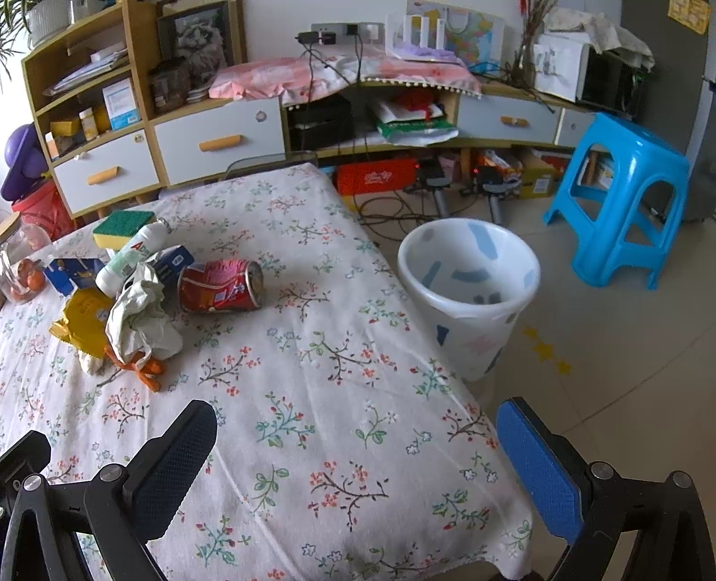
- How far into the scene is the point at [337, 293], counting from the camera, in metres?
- Approx. 0.368m.
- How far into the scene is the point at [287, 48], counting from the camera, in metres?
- Approx. 0.818m.
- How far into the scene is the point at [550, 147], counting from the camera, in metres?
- Approx. 1.032m.
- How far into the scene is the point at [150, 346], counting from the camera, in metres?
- Approx. 0.257m.
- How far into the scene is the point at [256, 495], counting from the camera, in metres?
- Approx. 0.218m.
